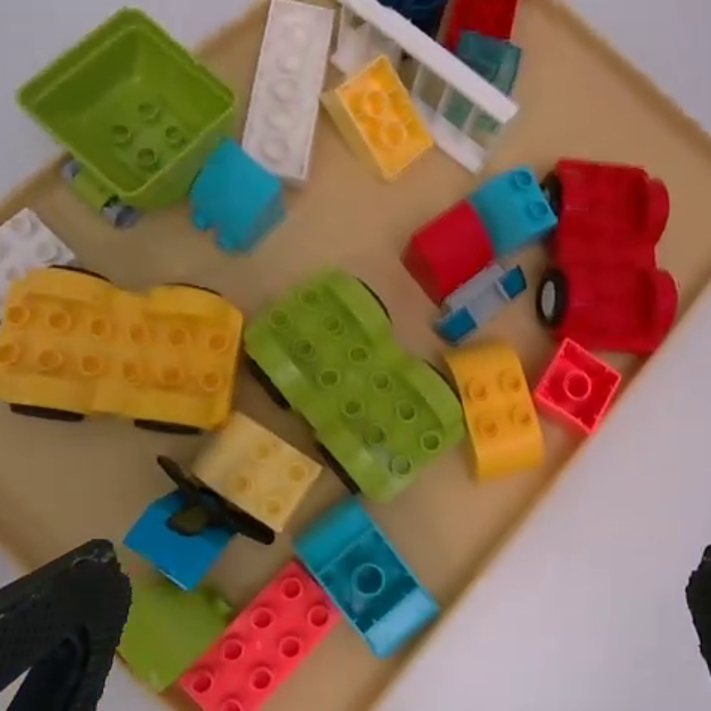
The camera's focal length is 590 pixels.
(1) Excluding the object nearer the right edge of the view, which one remains, the red block at pixel 289,617 or the yellow block at pixel 488,373?
Solution: the red block
(2) Which is horizontally closer to the left edge of the image, the yellow block at pixel 488,373 or the red block at pixel 289,617?
Solution: the red block
